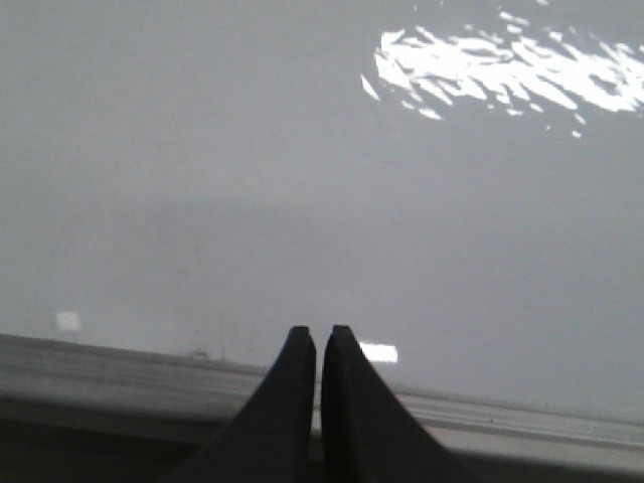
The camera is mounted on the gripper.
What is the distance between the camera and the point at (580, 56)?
About 19.0 cm
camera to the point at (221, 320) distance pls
About 17.8 cm
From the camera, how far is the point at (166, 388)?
About 16.9 cm
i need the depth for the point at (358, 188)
About 18.4 cm
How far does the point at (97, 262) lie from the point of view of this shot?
About 18.1 cm
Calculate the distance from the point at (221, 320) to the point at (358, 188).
About 6.9 cm
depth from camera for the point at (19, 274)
About 18.1 cm
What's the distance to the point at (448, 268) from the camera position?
About 18.0 cm
